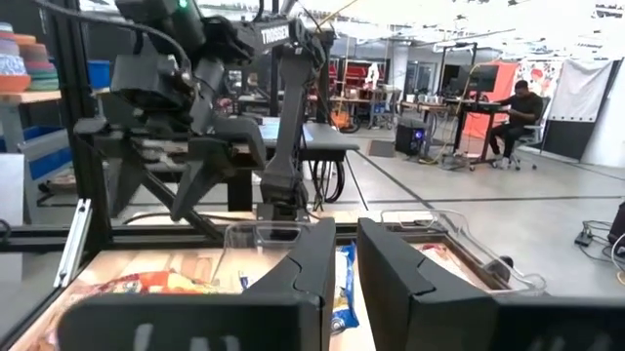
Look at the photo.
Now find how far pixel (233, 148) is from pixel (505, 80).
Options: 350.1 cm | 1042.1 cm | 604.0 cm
604.0 cm
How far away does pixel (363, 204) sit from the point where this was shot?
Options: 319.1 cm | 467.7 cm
319.1 cm
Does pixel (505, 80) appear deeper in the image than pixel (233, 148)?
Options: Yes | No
Yes
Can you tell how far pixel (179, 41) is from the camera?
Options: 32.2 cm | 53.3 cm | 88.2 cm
32.2 cm
